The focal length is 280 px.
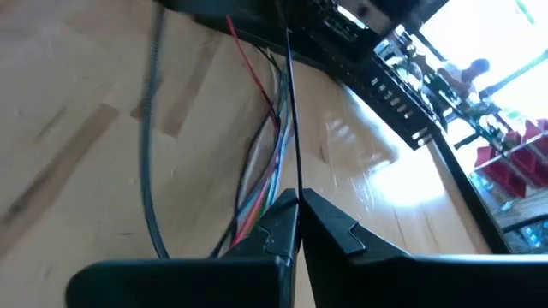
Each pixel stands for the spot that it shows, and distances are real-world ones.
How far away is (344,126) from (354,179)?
86 millimetres

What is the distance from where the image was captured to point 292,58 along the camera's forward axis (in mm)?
361

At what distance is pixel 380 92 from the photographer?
390 mm

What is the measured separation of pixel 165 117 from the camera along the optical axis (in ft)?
0.568

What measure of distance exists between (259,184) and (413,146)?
0.320 m

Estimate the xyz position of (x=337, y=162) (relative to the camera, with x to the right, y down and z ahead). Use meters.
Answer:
(0.063, 0.007, 0.274)

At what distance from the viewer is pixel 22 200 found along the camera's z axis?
0.105 m

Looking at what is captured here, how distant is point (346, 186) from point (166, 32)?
0.204m

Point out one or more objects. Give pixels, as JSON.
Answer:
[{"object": "strap", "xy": [297, 149]}, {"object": "wires", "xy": [265, 185]}]

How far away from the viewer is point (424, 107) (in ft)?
1.306

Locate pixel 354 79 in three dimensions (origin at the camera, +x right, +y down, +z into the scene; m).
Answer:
(0.115, -0.107, 0.393)

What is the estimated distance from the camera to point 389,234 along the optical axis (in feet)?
0.833

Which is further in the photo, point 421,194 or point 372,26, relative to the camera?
point 421,194

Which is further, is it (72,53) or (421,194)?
(421,194)

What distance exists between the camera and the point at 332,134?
0.994 feet

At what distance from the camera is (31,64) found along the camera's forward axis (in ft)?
0.456

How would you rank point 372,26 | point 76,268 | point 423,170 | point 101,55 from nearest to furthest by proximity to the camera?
point 76,268
point 372,26
point 101,55
point 423,170

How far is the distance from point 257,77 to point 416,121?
0.845 ft
